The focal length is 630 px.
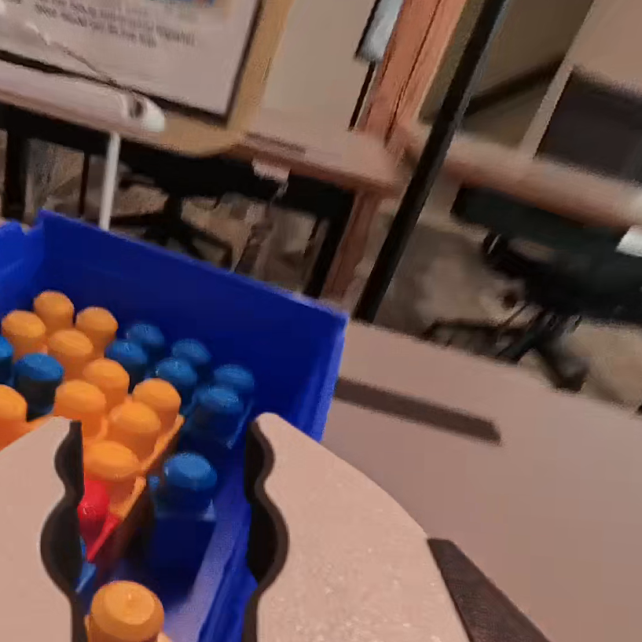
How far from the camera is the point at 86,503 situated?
0.783ft

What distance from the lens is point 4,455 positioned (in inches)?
3.88

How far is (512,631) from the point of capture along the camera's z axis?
8.0cm

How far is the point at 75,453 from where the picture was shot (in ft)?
0.356

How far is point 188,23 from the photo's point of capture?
44.6cm

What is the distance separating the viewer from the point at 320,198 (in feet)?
5.944

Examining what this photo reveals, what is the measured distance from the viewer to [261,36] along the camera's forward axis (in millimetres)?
453

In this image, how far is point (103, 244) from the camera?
0.407 m

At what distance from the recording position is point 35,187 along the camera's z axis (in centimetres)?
244.4
